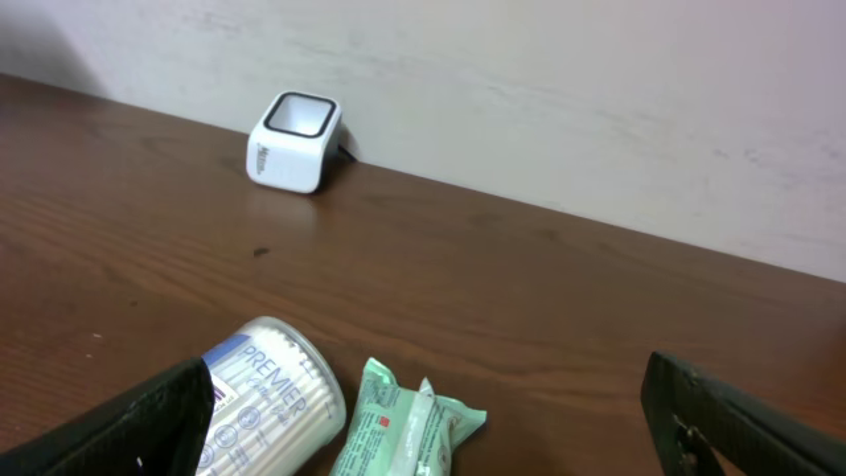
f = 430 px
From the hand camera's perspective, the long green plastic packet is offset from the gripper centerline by 12 centimetres down.
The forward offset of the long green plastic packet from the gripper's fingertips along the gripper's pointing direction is 10 centimetres.
